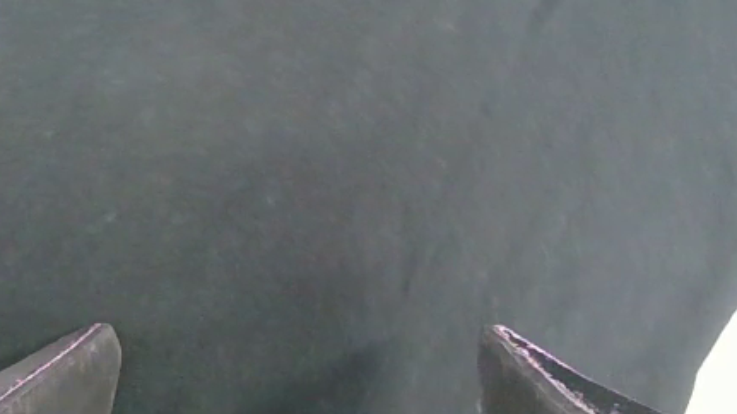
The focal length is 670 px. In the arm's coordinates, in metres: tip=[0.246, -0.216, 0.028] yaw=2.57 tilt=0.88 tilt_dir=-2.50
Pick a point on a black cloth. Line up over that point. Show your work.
Black cloth: pixel (310, 96)
Spot straight below the gripper: (278, 333)
Offset right in the picture ≈ 0.007 m
Offset up in the picture ≈ 0.056 m
Picture right, in the arm's axes = (cos(yaw), sin(yaw)) = (cos(2.57), sin(2.57)) = (-0.841, 0.541)
Picture up, in the arm's axes = (-sin(yaw), cos(yaw)) = (-0.541, -0.841)
Move = offset right × picture right + offset up × picture up = 0.007 × (-0.841, 0.541) + 0.056 × (-0.541, -0.841) = (-0.036, -0.043) m
New position = tip + move = (0.246, -0.216) + (-0.036, -0.043) = (0.210, -0.259) m
Length of the move = √((-0.036)² + (-0.043)²) = 0.056 m
Lined up before moving (within 0.02 m)? 0.056 ≥ 0.02, so no
